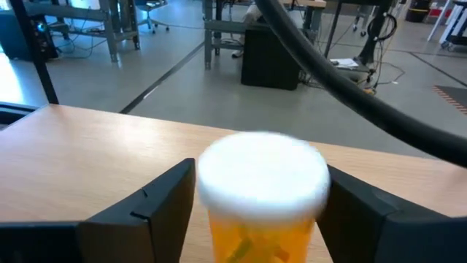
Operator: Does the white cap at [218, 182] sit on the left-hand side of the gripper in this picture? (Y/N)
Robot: Y
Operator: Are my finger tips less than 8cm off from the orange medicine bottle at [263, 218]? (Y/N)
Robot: Y
